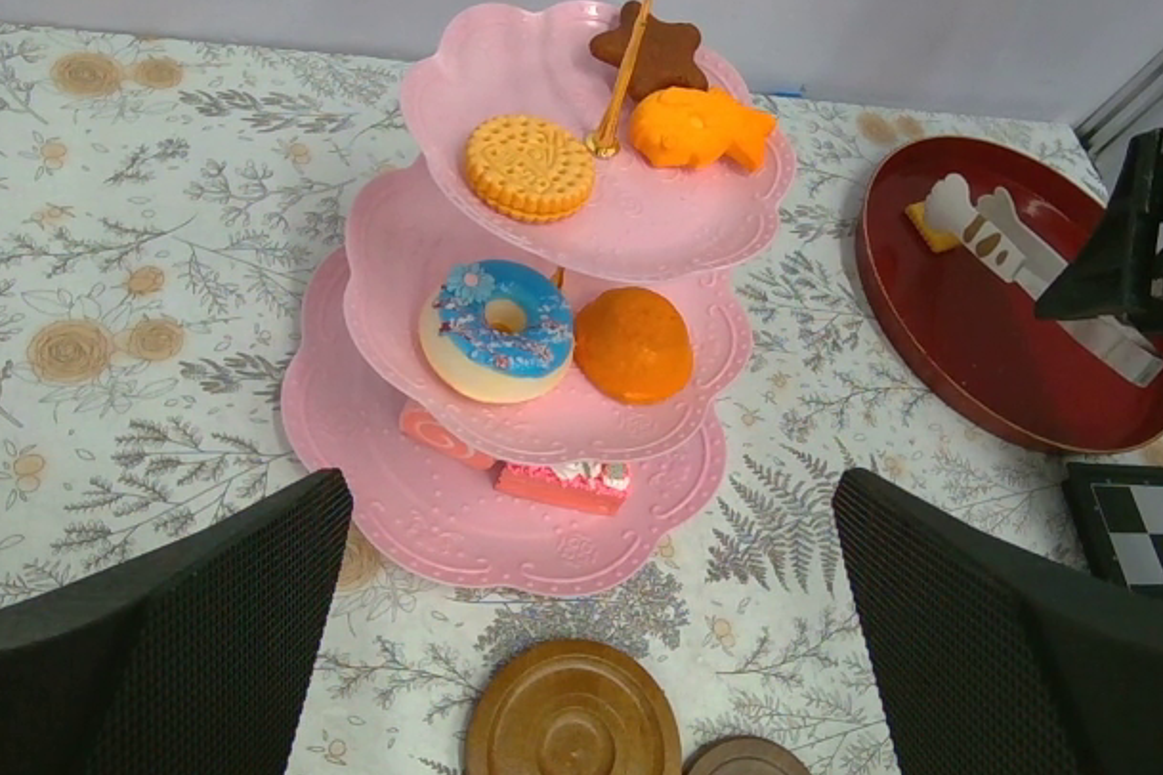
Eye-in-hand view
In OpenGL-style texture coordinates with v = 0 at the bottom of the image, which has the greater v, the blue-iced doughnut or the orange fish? the orange fish
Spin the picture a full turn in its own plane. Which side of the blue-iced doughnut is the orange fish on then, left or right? right
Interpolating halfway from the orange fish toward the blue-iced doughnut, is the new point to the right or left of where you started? left
